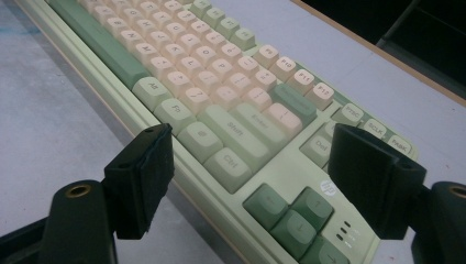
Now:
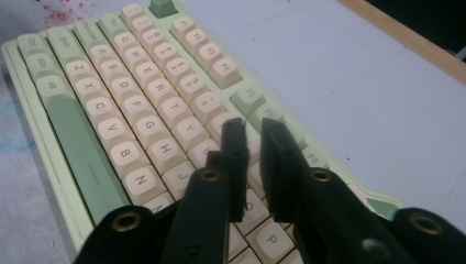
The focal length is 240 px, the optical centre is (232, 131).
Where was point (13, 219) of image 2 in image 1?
[27, 68]
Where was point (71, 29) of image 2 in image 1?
out of view
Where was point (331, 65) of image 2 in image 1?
[261, 17]
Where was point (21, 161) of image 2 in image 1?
[24, 39]
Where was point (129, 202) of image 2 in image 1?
[124, 47]
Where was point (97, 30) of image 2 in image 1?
out of view
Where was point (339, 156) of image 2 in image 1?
hidden
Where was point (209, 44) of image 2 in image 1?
out of view
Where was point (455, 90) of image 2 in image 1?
[345, 39]
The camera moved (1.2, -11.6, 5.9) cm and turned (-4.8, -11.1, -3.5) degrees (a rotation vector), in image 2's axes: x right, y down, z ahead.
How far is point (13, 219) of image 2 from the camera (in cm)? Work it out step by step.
In image 1: (27, 68)
Lens distortion: small
With the camera's turn undone = (27, 68) rotated by (4.8, 11.1, 3.5) degrees = (97, 46)
Shift in y = 46 − 219 = -173 px
Pixels from centre = 46 − 131 = -85 px
Depth = (focal length × move down − pixels from centre × move ahead) / shift = (240 × (-11.6) − (-85) × 5.9) / (-173) = (-2784 − (-501.5)) / (-173) = -2282.5 / (-173) = 13.2 cm
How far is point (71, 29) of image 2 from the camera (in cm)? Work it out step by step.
In image 1: out of view, so can't triangulate
Depth by eye ≈ 18.6 cm
